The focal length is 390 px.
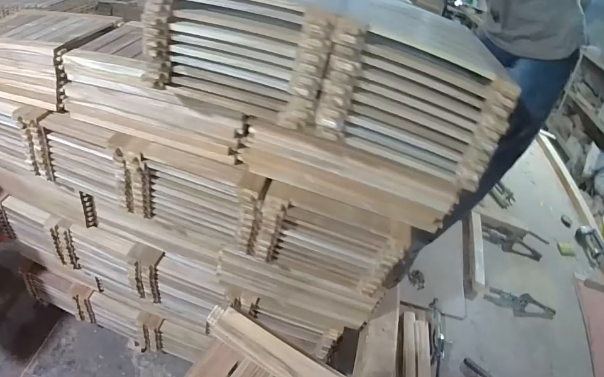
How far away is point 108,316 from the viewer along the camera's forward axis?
1.337 meters

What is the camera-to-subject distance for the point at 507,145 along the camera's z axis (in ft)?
2.744

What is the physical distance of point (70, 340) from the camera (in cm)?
142.1

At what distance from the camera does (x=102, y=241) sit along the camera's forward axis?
3.406 ft

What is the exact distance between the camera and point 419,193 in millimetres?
741

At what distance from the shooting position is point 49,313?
4.983 ft

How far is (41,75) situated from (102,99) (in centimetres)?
19.2

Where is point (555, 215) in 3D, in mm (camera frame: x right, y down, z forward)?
(1495, 149, 1886)

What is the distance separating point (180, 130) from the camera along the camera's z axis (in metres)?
0.766

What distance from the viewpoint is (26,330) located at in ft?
4.686

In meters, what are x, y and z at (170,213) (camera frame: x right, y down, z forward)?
(-0.316, 0.062, 0.896)

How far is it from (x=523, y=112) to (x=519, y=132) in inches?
1.95

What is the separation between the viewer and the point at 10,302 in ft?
4.899

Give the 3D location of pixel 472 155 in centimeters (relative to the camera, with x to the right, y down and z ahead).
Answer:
(28.9, -5.3, 60.1)
